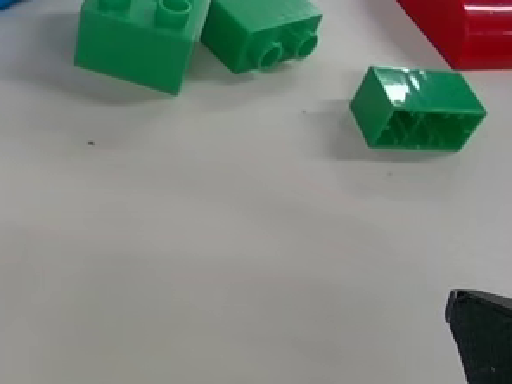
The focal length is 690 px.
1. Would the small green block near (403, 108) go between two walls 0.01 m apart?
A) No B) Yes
A) No
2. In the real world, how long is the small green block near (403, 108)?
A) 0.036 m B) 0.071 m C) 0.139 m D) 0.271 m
A) 0.036 m
